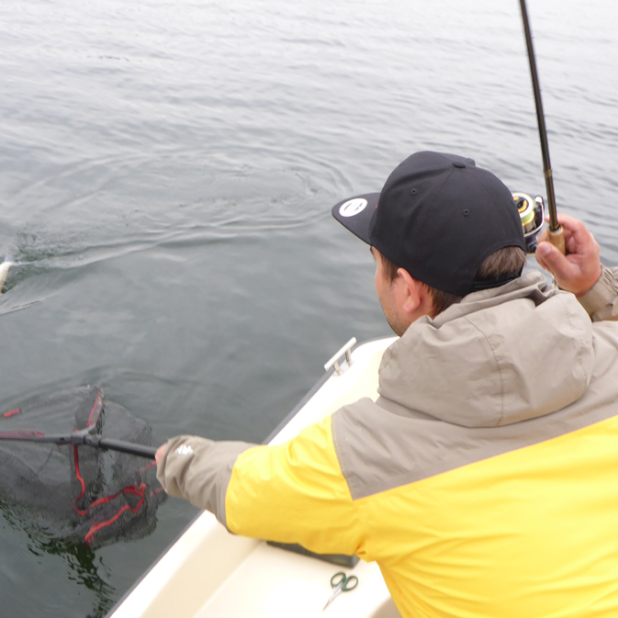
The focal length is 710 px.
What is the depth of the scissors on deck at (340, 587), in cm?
305.1
